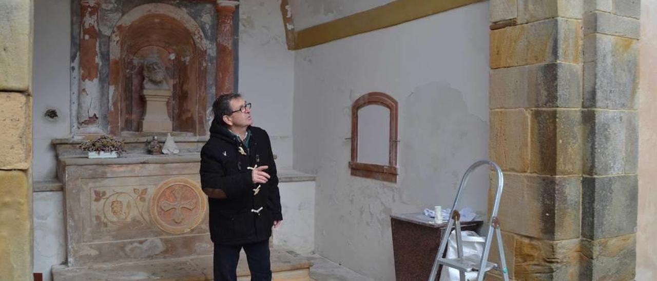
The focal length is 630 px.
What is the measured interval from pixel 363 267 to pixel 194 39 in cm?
326

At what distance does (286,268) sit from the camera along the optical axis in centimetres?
554

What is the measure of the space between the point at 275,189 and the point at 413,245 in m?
1.15

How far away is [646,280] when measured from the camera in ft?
14.9

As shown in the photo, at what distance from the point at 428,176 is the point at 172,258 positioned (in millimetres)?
2519

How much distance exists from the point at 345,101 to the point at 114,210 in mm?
2464

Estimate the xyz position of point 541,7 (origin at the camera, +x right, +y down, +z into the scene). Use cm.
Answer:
(131, -82, 385)

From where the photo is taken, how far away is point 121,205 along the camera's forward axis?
5.71 m

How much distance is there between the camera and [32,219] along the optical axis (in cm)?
273

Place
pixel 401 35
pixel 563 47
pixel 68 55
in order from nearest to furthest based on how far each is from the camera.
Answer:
pixel 563 47 → pixel 401 35 → pixel 68 55

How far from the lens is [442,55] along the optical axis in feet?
16.3

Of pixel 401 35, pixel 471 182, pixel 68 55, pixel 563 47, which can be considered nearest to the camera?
pixel 563 47

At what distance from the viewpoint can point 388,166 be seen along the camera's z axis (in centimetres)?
567

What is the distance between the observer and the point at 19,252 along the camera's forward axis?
2.58 meters

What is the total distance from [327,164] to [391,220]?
206 centimetres

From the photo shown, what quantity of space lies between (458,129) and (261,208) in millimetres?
1762

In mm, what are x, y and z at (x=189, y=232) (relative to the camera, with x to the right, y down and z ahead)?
(-1312, 866, 5906)

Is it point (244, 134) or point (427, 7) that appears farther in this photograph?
point (427, 7)

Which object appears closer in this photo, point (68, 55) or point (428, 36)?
point (428, 36)

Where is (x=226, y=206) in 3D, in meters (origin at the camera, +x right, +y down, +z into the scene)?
(-0.62, 0.40, 3.81)

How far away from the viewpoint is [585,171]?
3906 millimetres

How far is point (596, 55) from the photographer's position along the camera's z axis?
12.7 feet

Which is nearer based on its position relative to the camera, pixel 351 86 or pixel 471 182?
pixel 471 182
